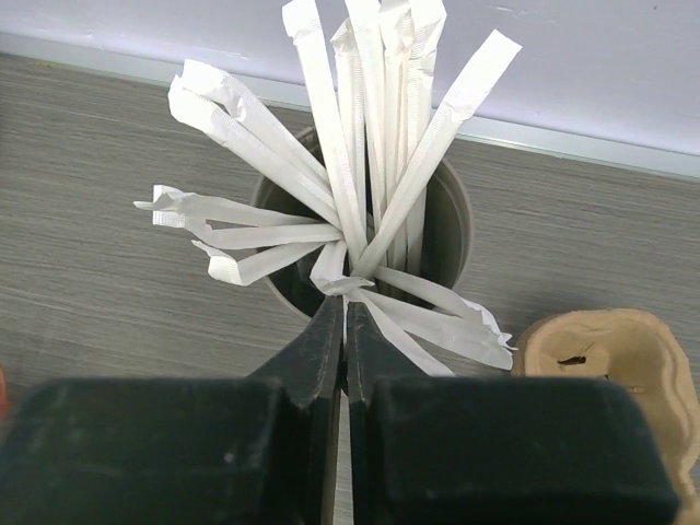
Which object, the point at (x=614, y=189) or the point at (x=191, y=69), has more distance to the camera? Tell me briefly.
The point at (x=614, y=189) is the more distant one.

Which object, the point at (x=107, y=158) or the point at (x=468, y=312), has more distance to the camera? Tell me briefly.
The point at (x=107, y=158) is the more distant one.

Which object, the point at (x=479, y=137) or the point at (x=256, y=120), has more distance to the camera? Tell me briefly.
The point at (x=479, y=137) is the more distant one.

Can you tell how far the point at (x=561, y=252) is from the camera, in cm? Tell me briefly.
The camera is 35.4 cm from the point at (x=561, y=252).

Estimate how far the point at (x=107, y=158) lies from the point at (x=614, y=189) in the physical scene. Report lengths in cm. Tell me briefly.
Just about 44.2 cm.

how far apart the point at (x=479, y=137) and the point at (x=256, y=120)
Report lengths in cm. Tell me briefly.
Just about 26.5 cm.

